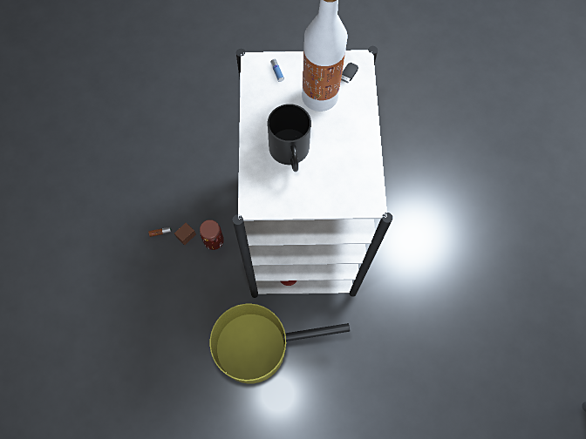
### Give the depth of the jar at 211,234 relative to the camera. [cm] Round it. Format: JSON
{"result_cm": 158}

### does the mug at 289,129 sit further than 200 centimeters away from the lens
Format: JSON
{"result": false}

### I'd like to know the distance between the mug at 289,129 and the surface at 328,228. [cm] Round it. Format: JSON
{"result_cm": 23}

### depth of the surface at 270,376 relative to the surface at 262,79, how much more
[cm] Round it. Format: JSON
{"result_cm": 36}

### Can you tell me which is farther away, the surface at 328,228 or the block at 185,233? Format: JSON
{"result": "block at 185,233"}

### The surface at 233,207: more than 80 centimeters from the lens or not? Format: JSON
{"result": true}

